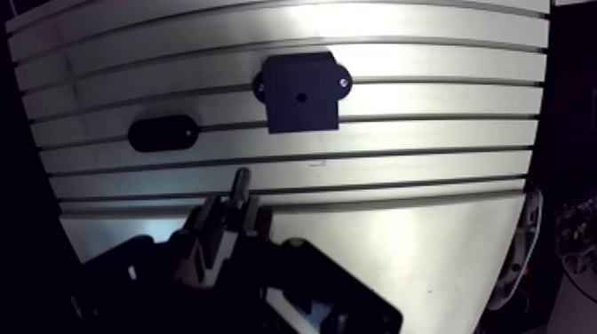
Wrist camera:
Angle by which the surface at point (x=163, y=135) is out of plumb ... 66°
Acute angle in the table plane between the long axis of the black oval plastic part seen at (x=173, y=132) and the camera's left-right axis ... 1°
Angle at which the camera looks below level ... 63°
